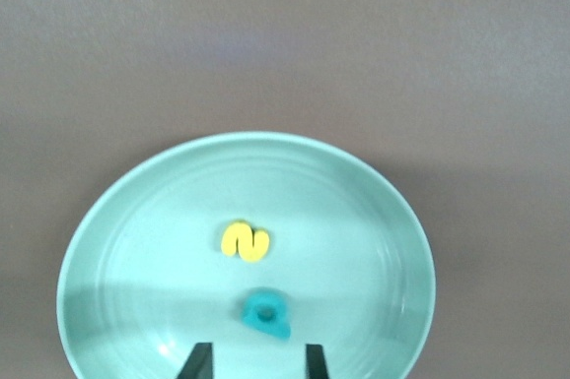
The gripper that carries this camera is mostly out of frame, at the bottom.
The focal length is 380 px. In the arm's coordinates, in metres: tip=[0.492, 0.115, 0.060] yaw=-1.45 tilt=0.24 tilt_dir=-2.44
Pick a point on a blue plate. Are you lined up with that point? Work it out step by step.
Blue plate: at (150, 287)
Going straight down, the gripper lands at: (252, 301)
Offset right in the image ≈ -0.056 m
Offset up in the image ≈ 0.012 m
Image right, in the arm's axes = (cos(yaw), sin(yaw)) = (cos(-1.45), sin(-1.45)) = (0.121, -0.993)
Image up, in the arm's axes = (-sin(yaw), cos(yaw)) = (0.993, 0.121)
Move = offset right × image right + offset up × image up = -0.056 × (0.121, -0.993) + 0.012 × (0.993, 0.121) = (0.005, 0.057) m
Target = tip + move = (0.492, 0.115) + (0.005, 0.057) = (0.497, 0.172) m
Length of the move = √(0.005² + 0.057²) = 0.057 m
Lined up (within 0.02 m)? 0.057 ≥ 0.02, so no
